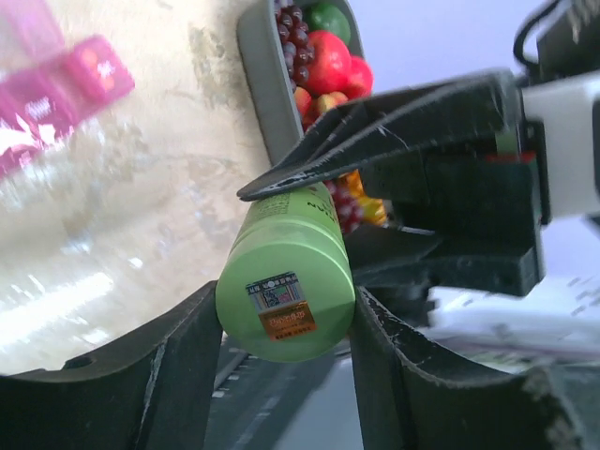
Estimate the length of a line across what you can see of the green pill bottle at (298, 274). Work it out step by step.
Actual size: about 4.7 cm
Opposite edges: (215, 296), (348, 262)
Size in the image = sqrt((348 - 215)^2 + (296 - 262)^2) = 137 px
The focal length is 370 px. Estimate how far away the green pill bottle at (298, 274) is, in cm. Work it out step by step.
Distance from the camera = focal length * actual size / size in the image = 370 * 4.7 / 137 = 12.7 cm
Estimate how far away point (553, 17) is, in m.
0.188
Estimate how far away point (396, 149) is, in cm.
15.8
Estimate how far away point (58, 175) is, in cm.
24.3
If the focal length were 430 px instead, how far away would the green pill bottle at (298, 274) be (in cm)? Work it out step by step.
Distance from the camera = focal length * actual size / size in the image = 430 * 4.7 / 137 = 14.8 cm
